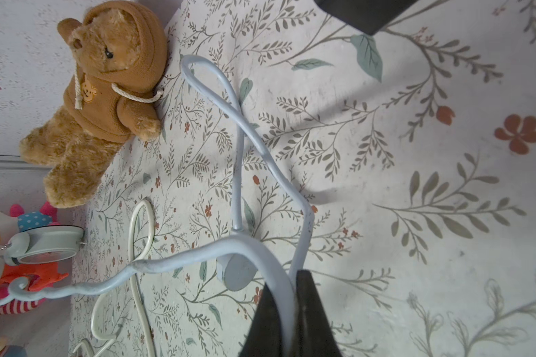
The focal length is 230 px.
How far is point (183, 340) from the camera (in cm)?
27.8
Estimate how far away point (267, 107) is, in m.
0.217
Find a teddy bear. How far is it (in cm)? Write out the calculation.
Position in the image: (119, 43)
Edges: (67, 207), (133, 2)
Size in pixels = √((133 − 67)² + (207 − 2)²) = 215 px
True size ≈ 30.5 cm
Distance = focal length × true size ÷ size in pixels = 230 × 30.5 ÷ 215 = 32.6 cm
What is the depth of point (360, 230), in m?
0.153
